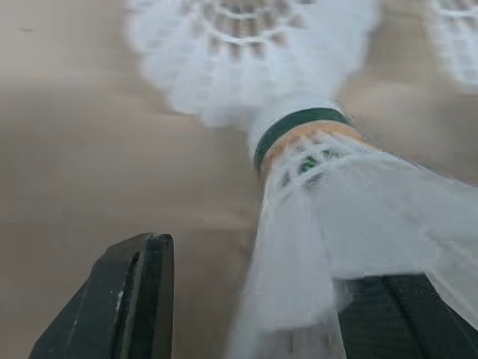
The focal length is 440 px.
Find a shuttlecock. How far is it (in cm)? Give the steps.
Location: (240, 21)
Opposite edges: (126, 31), (370, 31)
Size in pixels = 370 - 126 = 244 px
True size: about 8.6 cm
Depth = focal length * true size / size in pixels = 440 * 8.6 / 244 = 15.5 cm
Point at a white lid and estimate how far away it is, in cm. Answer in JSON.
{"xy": [296, 102], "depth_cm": 13.5}
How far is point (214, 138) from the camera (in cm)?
13.2
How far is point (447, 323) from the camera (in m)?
0.063
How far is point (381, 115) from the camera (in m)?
0.131
